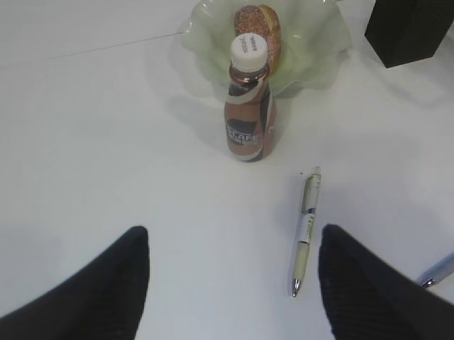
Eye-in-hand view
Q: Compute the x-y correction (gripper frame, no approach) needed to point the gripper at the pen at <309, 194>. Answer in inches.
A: right 3.5, then down 4.2
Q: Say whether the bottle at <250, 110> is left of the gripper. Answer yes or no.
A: no
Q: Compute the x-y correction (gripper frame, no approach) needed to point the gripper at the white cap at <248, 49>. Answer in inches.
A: right 0.6, then up 2.1
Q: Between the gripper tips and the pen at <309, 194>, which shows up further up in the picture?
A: the pen at <309, 194>
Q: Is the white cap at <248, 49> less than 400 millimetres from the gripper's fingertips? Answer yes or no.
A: yes
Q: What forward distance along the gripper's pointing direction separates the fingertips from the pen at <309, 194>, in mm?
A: 251
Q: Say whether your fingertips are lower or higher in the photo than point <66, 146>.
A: lower
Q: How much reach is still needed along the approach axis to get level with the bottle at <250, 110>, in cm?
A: 23.4
